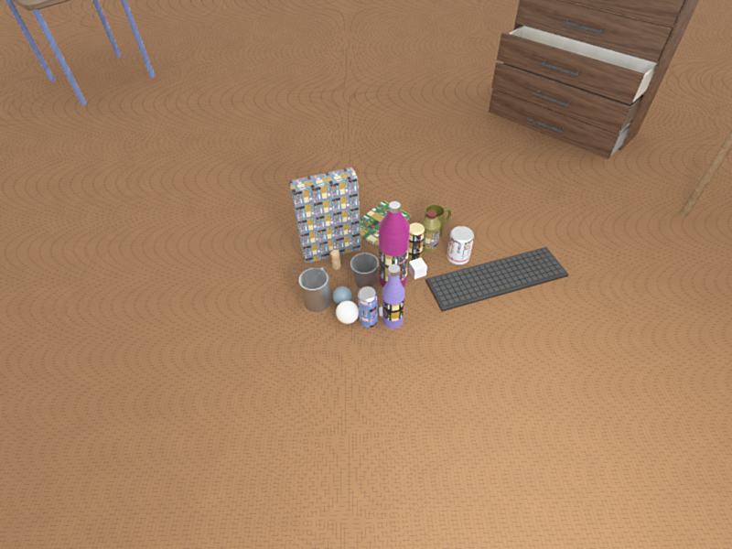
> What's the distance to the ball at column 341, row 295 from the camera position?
138 cm
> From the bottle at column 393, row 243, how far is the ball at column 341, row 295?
23 cm
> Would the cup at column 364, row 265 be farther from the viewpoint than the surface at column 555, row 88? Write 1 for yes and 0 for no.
0
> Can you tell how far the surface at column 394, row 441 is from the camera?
114 cm
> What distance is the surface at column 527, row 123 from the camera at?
202 cm
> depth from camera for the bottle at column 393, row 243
130 cm
